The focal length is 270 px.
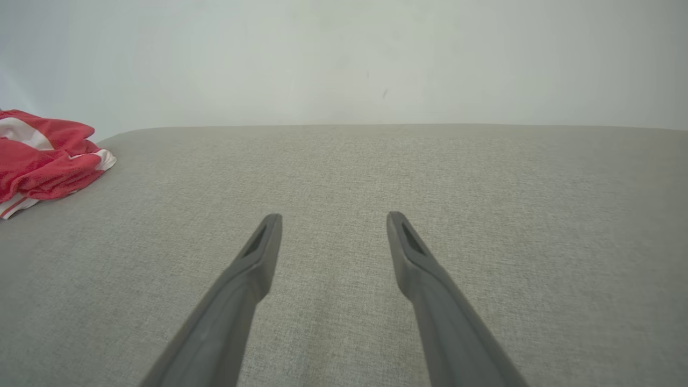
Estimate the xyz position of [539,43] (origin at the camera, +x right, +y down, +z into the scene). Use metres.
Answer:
(0.314, -0.276, 0.410)

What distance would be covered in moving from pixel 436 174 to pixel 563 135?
0.594 feet

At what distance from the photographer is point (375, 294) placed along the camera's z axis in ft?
0.581

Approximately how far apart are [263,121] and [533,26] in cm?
55.0

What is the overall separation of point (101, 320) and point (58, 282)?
0.081 metres

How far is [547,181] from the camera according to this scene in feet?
0.782

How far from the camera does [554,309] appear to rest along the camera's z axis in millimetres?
155

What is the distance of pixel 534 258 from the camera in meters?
0.181

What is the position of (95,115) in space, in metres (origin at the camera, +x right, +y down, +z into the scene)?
(-0.743, -0.292, 0.743)

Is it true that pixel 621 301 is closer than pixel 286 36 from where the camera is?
Yes

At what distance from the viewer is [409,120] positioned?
1.780 ft

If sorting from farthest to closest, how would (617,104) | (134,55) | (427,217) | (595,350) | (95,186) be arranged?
(134,55) > (617,104) > (95,186) > (427,217) > (595,350)

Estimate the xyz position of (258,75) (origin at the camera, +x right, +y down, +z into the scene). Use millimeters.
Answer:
(-187, -298, 562)

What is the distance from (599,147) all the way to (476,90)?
10.01 inches

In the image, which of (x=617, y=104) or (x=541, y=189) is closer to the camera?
(x=541, y=189)

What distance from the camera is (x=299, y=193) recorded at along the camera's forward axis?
26.5 centimetres

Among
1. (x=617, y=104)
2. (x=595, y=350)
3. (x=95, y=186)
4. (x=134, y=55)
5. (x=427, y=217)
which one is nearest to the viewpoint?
(x=595, y=350)

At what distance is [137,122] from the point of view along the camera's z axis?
2.374 ft

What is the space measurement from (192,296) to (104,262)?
0.111 metres

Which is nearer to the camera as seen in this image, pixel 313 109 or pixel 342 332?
pixel 342 332

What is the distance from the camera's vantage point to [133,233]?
0.250 m

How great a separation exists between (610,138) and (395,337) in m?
0.352

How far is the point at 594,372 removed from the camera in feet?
0.428
